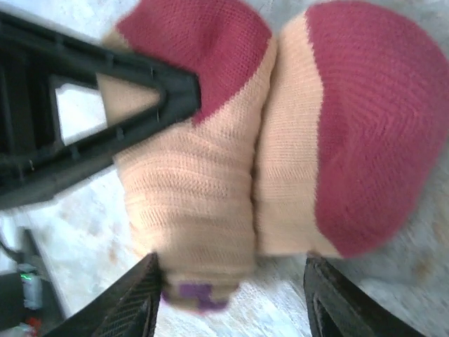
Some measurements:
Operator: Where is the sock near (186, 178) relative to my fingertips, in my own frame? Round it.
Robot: Left 2 cm, up 3 cm, forward 1 cm
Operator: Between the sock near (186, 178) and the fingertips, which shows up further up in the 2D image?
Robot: The sock near (186, 178)
